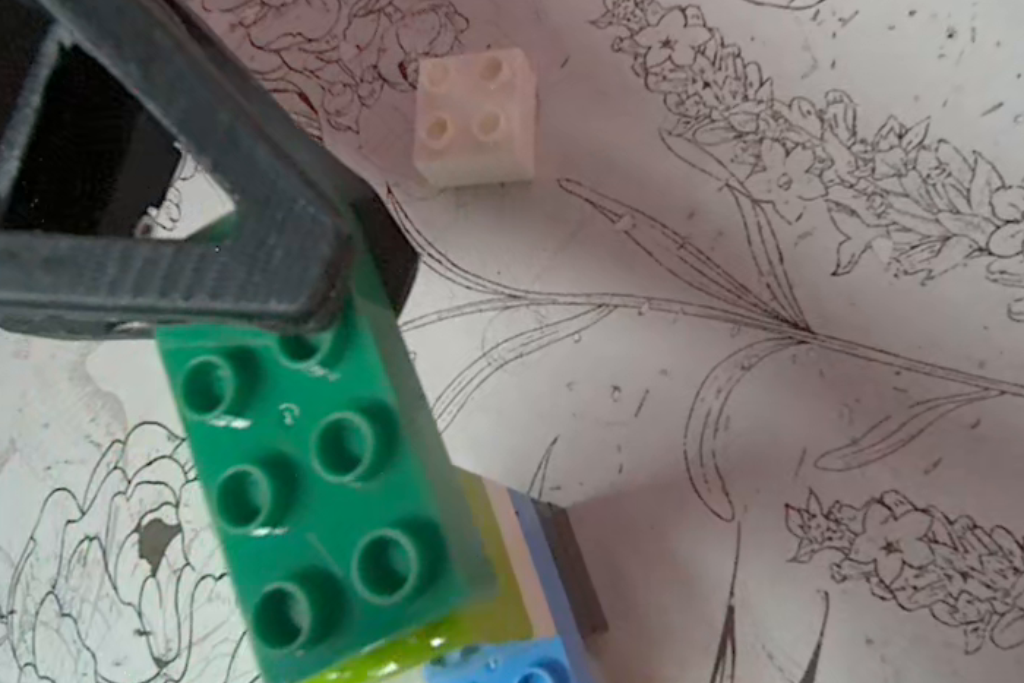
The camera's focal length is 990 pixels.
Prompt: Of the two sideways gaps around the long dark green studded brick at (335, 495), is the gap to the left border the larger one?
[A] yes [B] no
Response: [B]

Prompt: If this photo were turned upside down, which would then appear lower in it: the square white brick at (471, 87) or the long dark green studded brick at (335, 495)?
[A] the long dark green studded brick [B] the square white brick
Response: [B]

